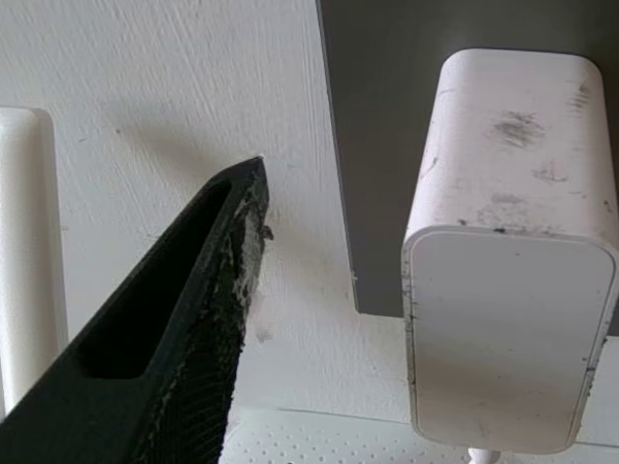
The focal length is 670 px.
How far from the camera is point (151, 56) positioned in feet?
0.524

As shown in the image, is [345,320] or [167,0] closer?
[167,0]

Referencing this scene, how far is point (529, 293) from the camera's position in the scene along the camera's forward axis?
8.8cm

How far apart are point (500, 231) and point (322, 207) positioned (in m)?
0.100

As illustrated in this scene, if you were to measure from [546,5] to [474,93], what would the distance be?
1.00 inches

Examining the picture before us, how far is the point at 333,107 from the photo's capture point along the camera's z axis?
0.137 metres

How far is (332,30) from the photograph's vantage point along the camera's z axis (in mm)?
126

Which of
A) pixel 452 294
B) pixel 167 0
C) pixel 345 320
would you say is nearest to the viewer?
pixel 452 294

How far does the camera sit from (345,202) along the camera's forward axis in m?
0.154

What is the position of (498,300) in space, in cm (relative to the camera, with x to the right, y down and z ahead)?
(2.6, 1.0, 9.0)

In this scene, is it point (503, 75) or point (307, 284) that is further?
point (307, 284)

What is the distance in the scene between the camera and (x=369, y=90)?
0.436ft

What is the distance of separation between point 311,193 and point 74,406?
10.5 cm

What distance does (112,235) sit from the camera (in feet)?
0.673

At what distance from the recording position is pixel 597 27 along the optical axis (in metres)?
0.112

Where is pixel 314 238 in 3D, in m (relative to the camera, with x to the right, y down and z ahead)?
(0.002, 0.002, 0.188)

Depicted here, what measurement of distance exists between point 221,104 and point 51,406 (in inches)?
3.87

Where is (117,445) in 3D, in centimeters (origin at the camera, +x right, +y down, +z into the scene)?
(-1.9, 2.2, 7.3)

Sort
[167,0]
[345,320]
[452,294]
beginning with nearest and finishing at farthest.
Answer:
[452,294] → [167,0] → [345,320]

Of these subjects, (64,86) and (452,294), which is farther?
(64,86)

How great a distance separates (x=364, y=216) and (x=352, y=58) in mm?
40

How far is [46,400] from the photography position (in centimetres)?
8.0
